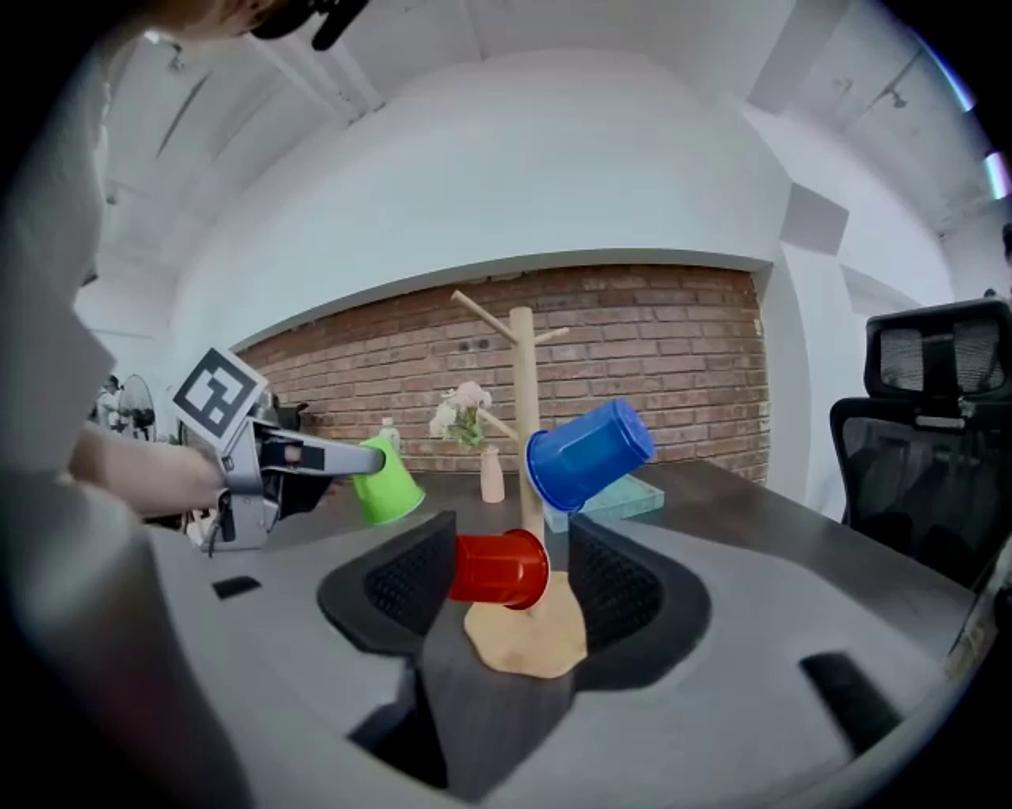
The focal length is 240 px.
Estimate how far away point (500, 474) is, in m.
0.576
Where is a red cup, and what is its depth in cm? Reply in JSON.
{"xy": [503, 569], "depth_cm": 15.3}
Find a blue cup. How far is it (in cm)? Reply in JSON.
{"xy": [574, 459], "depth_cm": 15.5}
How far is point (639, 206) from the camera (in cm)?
57.4
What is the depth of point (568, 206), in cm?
61.4
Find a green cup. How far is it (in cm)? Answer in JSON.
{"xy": [388, 493], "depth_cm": 20.7}
